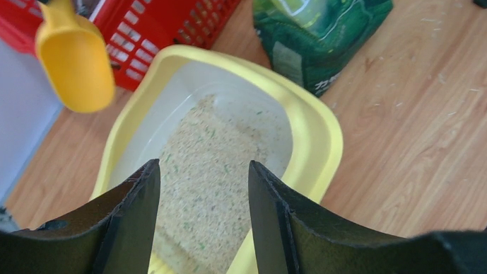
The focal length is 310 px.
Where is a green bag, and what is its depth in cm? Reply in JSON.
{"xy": [322, 0], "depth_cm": 31.5}
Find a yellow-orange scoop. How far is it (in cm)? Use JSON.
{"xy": [70, 43], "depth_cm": 26.9}
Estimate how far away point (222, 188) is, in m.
0.47
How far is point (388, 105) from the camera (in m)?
0.41
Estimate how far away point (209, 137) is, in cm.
50.1
